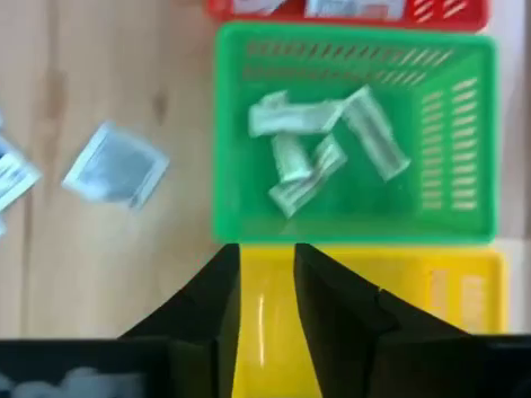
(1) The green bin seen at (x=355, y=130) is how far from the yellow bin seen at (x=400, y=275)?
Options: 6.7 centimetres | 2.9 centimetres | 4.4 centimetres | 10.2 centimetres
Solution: 10.2 centimetres
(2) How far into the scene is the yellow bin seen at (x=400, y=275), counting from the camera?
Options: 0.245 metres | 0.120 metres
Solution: 0.245 metres
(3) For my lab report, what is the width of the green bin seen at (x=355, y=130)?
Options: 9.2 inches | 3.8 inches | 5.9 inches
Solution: 5.9 inches
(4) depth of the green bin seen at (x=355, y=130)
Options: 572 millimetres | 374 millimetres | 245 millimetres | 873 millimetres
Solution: 245 millimetres
